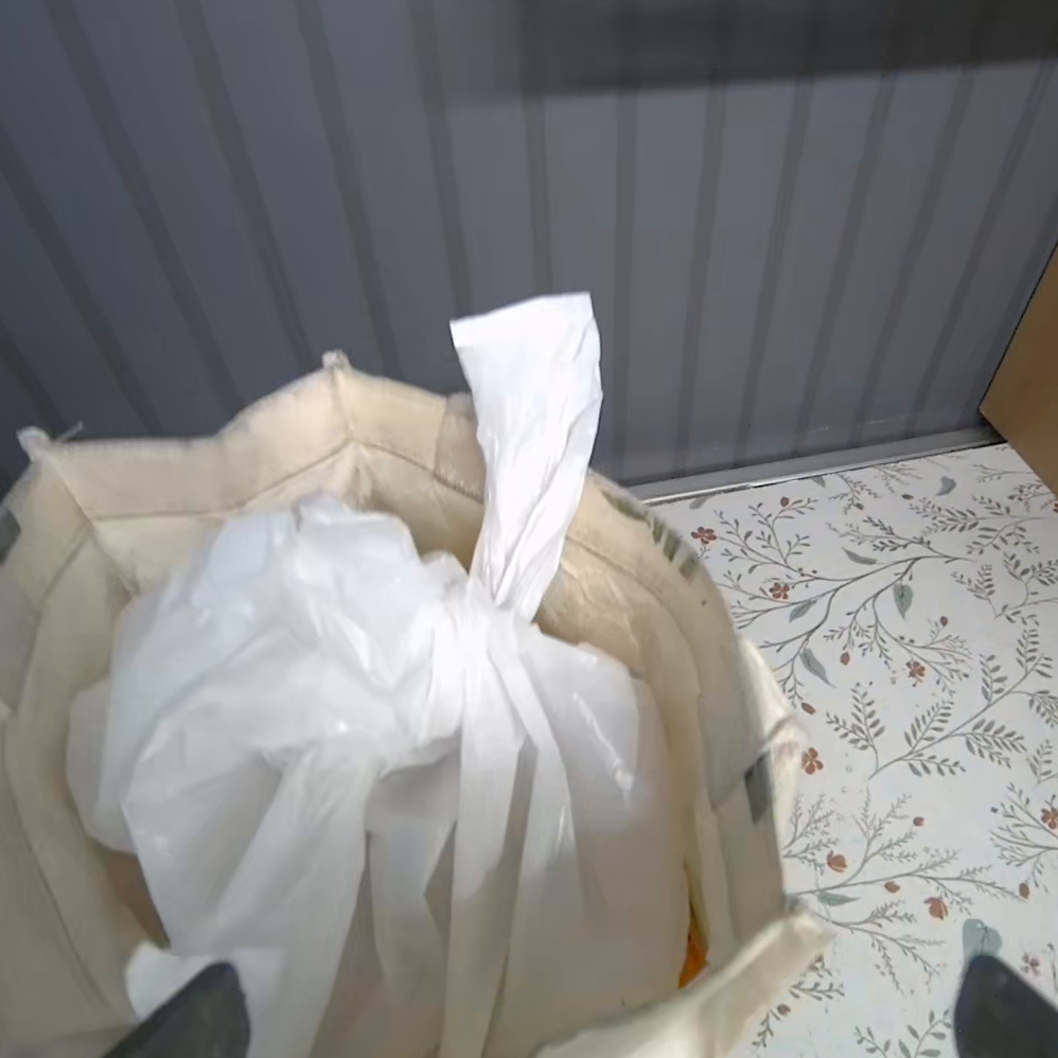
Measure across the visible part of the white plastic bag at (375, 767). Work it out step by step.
Actual size ≈ 17.5 cm
Edge pixels: (85, 817), (657, 720)
Size in pixels = √((657 − 85)² + (817 − 720)²) = 580 px
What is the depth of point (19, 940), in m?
0.166
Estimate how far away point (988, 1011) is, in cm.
8.7
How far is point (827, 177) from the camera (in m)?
0.487
